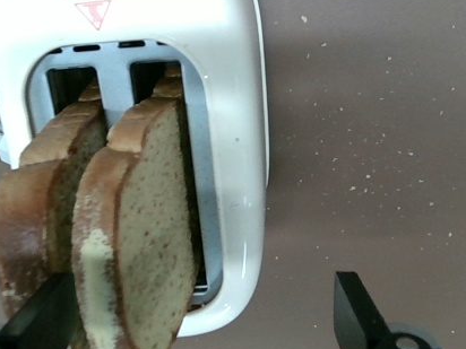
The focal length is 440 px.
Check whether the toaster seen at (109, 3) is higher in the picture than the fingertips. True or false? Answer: True.
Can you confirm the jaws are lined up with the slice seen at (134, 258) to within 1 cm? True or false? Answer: false
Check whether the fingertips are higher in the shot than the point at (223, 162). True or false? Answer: False.
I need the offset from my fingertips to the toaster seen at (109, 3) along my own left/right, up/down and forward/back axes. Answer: The three-part move needed to put the fingertips on the toaster seen at (109, 3) is 4.6 cm left, 10.9 cm up and 4.2 cm forward.
